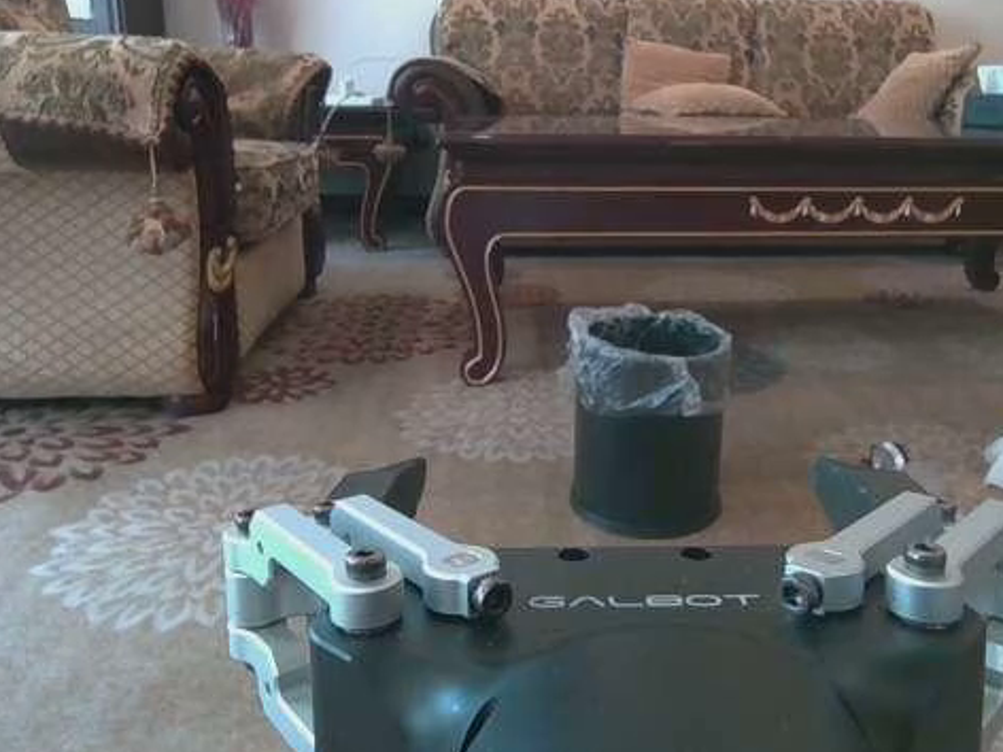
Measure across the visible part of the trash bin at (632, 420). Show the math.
Real size ≈ 20.3 cm
Opposite edges: (576, 420), (721, 420)
Size in pixels = 721 − 576 = 145 px
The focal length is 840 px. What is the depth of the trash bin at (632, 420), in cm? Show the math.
Distance from the camera = focal length × real size ÷ size in pixels = 840 × 20.3 ÷ 145 = 117.6 cm
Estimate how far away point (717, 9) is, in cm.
344.7
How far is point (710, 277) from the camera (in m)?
2.698
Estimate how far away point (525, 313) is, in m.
2.252
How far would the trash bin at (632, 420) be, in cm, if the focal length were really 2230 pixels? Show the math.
Distance from the camera = focal length × real size ÷ size in pixels = 2230 × 20.3 ÷ 145 = 312.2 cm
